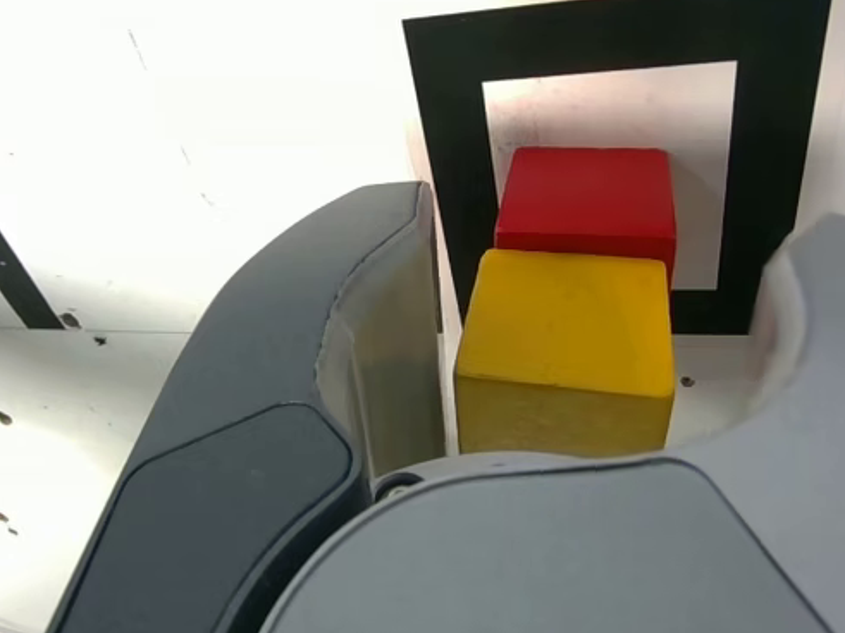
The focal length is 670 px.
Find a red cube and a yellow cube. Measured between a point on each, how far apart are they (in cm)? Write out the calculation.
Red cube: at (585, 202), depth ≈ 15.9 cm
Yellow cube: at (565, 368), depth ≈ 12.3 cm
Gap across the image ≈ 3.5 cm
Depth gap = 15.9 - 12.3 = 3.6 cm
Total distance = √(gap across the image² + depth gap²) = √(3.5² + 3.6²) = 5.0 cm
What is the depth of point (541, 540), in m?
0.055
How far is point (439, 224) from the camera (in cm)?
20.5
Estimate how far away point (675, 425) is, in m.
0.233
